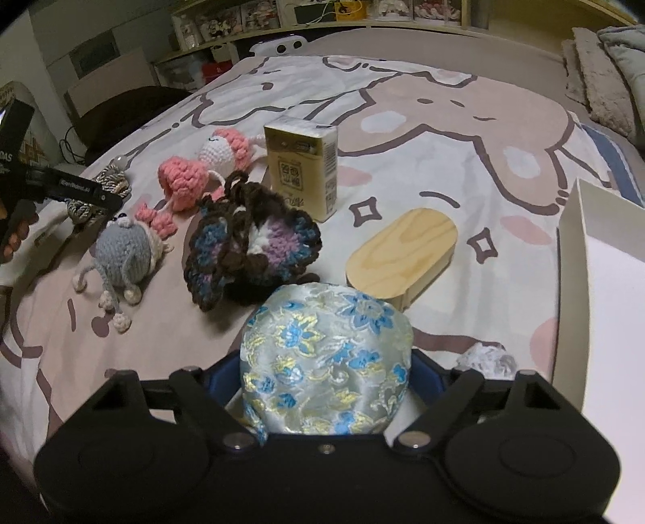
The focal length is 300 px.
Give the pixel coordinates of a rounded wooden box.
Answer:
[403, 254]

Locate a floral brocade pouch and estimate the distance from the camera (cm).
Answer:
[327, 363], 11.4 cm

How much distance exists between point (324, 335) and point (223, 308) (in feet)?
0.324

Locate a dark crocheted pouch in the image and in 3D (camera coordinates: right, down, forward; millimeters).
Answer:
(250, 246), at (-47, -19, 171)

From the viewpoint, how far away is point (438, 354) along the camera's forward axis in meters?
0.163

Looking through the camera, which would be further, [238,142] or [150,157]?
[150,157]

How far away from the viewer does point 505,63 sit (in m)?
0.523

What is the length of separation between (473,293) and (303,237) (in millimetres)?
116

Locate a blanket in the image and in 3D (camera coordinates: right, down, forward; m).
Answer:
(403, 121), at (0.089, -0.191, 0.320)

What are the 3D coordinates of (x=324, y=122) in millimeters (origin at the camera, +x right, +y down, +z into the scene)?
(-6, -191, 331)

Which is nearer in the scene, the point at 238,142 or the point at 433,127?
the point at 238,142

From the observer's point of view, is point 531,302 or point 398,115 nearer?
point 531,302

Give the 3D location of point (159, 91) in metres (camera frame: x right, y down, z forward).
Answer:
(-0.700, -0.773, 0.906)

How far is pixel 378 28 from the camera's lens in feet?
2.467

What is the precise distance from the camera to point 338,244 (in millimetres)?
221

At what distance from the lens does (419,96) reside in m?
0.363

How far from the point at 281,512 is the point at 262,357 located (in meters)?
0.081

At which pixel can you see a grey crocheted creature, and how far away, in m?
(125, 254), 0.181 m

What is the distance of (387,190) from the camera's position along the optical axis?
25.2cm

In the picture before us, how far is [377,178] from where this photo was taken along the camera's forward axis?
0.857 feet

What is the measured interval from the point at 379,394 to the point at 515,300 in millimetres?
128

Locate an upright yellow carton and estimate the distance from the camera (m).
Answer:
(302, 165), 0.204 m

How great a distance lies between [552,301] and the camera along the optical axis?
0.169 meters
